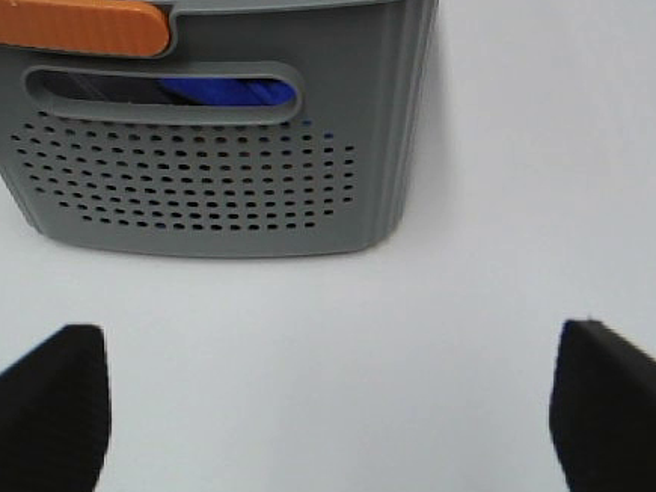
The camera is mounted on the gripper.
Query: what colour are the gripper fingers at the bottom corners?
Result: they're black.
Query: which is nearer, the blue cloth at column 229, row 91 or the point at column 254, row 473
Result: The point at column 254, row 473.
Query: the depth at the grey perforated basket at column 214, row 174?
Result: Approx. 36.8 cm.
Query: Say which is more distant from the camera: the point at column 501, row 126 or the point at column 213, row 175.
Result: The point at column 501, row 126.
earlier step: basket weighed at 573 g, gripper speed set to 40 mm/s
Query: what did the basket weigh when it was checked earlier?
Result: it weighed 573 g.
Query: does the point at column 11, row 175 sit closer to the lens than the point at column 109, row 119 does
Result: No.
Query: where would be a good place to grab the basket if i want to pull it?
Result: by the long slot near its top
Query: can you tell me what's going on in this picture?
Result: a grey plastic basket with rows of small holes sits on a plain white surface, with something blue and something dark showing through its slot. there's an orange piece at the top left, and two dark gripper fingers poke in at the lower corners. the rest of the surface is empty.
